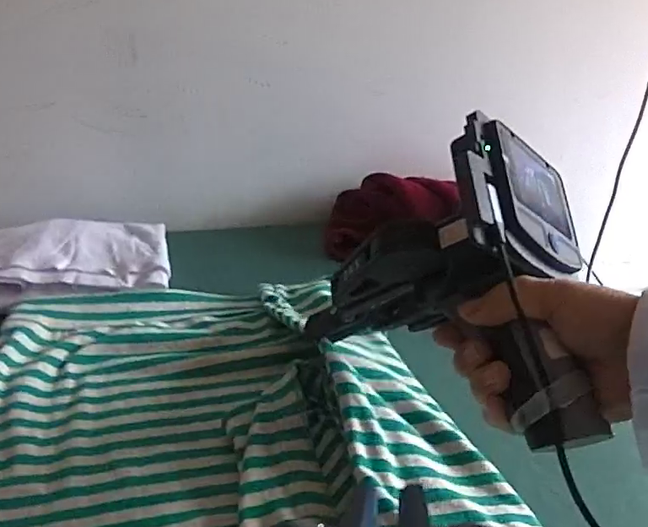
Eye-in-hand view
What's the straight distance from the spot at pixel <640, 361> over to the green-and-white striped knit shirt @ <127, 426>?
I get 35 cm.

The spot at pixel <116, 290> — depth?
That's 58 cm.

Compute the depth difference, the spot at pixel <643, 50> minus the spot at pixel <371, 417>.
The spot at pixel <643, 50> is farther by 45 cm.

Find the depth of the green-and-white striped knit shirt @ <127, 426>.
Maybe 43 cm.

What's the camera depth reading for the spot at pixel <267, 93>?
The depth is 75 cm.

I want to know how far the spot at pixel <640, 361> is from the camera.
27 cm.

